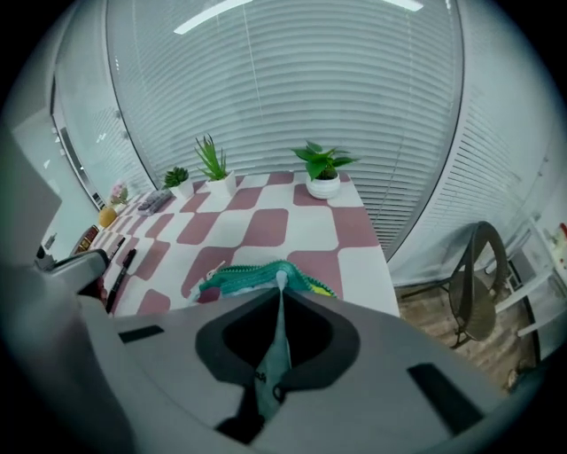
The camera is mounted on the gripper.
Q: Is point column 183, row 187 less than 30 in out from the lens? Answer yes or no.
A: yes
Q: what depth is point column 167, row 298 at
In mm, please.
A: Maybe 132 mm.
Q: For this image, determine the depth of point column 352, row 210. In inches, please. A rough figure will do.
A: I'd say 8 in.
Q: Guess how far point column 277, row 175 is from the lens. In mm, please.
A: It's 336 mm away.
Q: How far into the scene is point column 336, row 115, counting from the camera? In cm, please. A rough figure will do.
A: Depth: 25 cm.
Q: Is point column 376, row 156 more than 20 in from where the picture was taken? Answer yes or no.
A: no
